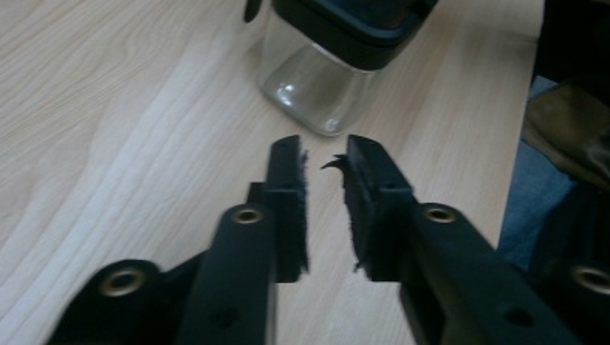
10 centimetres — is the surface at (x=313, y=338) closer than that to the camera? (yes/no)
no

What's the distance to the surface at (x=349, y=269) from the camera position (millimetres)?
193

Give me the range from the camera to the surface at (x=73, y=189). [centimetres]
17.7

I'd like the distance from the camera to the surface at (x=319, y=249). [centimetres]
19.5

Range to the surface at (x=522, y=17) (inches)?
14.2

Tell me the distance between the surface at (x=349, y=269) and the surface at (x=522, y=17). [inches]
13.8

